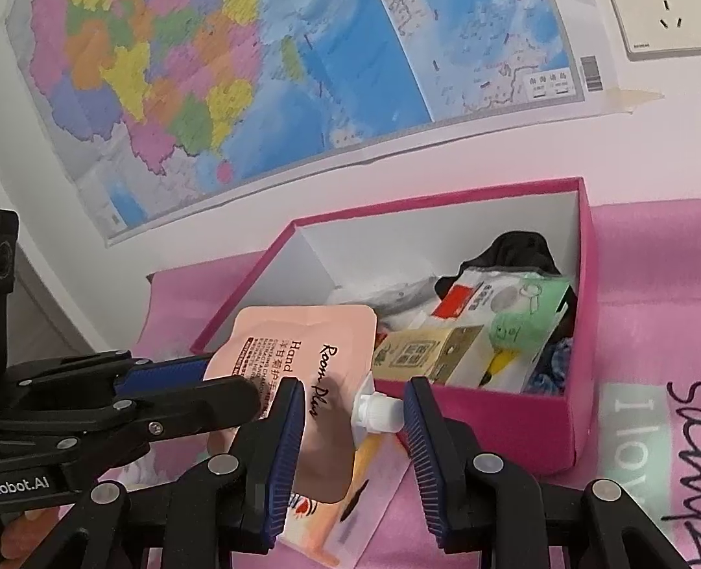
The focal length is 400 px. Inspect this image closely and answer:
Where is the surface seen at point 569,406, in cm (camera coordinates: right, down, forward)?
(8.9, 5.0, 14.0)

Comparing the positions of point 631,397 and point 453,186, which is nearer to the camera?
point 631,397

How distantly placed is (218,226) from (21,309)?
46.45 inches

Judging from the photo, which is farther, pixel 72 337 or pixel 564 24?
pixel 72 337

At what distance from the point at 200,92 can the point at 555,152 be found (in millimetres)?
381

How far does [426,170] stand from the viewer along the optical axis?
0.357m

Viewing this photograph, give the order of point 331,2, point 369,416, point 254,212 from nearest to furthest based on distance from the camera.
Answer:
point 369,416, point 331,2, point 254,212

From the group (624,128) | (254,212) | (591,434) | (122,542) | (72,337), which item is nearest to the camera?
(122,542)

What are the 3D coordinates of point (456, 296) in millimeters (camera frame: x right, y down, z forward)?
(77, 9, 284)

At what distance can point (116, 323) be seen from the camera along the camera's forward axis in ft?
3.662

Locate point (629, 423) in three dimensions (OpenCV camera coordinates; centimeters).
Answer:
(16.8, 8.4, 18.8)

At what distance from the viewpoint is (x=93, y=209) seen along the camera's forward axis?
72.3 centimetres

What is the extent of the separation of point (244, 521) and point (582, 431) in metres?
0.185

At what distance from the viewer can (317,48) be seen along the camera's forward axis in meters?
0.316

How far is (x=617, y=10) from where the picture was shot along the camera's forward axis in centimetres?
18.5

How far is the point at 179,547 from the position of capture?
5.2 cm

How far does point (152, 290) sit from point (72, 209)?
1.222 ft

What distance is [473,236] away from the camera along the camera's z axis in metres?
0.317

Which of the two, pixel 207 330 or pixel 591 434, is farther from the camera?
pixel 207 330

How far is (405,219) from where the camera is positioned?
337 mm

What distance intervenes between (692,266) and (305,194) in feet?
1.299

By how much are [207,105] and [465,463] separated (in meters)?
0.457

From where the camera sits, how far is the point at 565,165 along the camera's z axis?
0.944 feet
